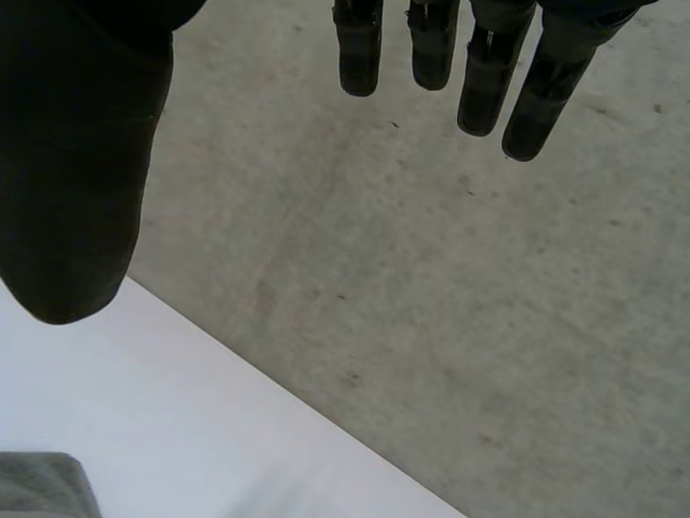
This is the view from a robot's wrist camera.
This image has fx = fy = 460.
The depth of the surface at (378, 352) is 27 in.
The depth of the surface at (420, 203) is 26 in.
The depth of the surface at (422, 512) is 24 in.
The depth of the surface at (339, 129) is 27 in.
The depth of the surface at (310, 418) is 26 in.
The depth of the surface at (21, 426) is 16 in.
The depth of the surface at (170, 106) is 30 in.
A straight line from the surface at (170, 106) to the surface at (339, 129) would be 12 in long.
